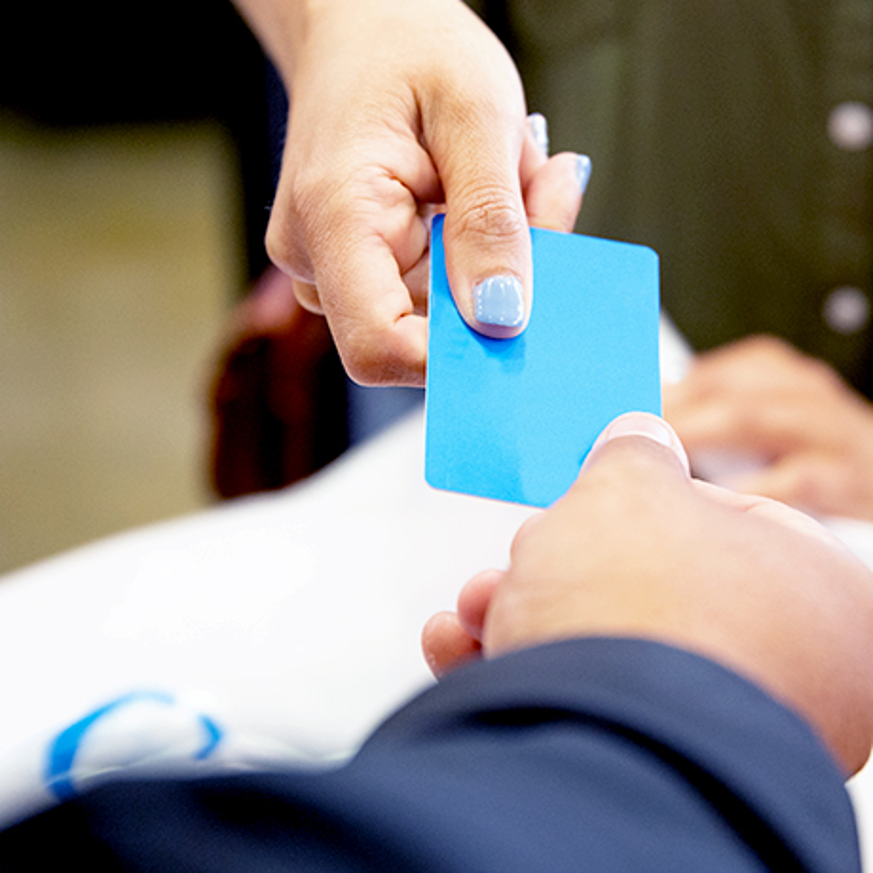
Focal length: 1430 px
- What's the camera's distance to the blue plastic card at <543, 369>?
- 33.3cm
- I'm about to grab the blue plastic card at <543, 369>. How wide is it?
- 5.3cm
